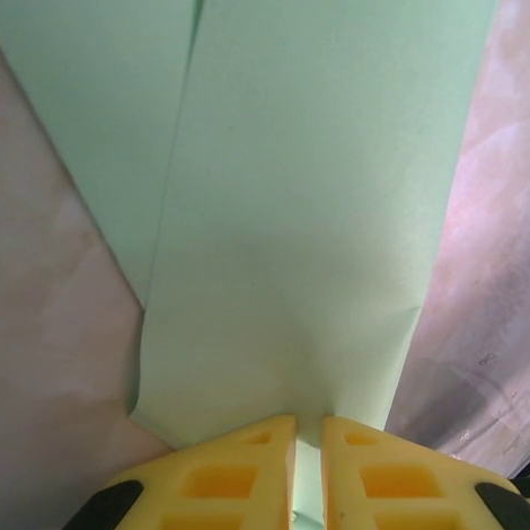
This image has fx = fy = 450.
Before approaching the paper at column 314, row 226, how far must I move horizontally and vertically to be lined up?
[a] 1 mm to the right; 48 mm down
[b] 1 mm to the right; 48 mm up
[b]
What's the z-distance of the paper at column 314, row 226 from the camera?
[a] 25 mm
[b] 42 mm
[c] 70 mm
[c]
